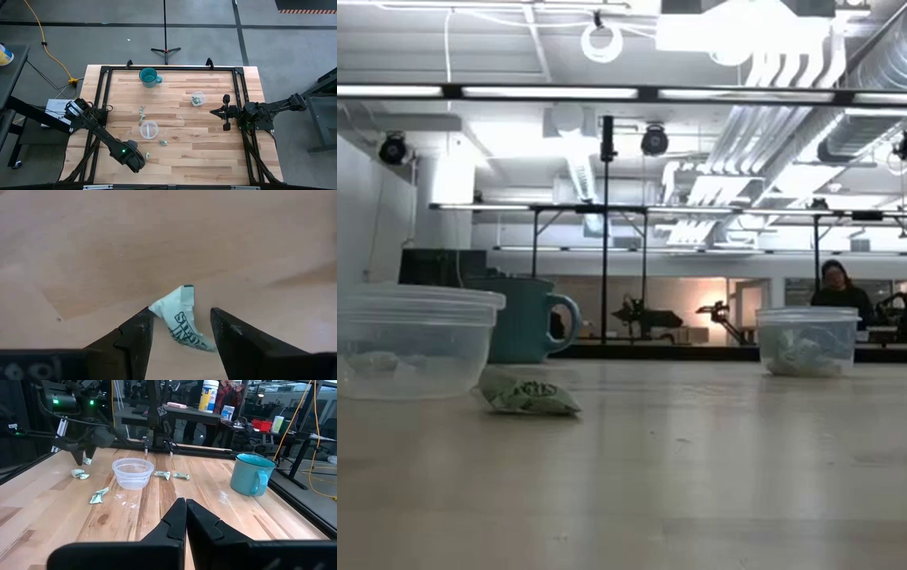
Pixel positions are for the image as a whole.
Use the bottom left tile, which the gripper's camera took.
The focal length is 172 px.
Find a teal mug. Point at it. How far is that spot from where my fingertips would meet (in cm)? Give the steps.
Where the fingertips would meet: pixel (186, 504), depth ≈ 10.9 cm
Teal mug: pixel (251, 474), depth ≈ 45.6 cm
Forward = object depth − fingertip depth = 45.6 − 10.9 = 34.7 cm
Right of the fingertips ≈ 20.8 cm
Down from the fingertips ≈ -2.3 cm
Total distance = √(forward² + right² + down²) = √(34.7² + 20.8² + (-2.3)²) = 40.5 cm
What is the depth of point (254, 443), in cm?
316.6
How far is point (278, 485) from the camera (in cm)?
54.9
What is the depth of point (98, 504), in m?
0.37
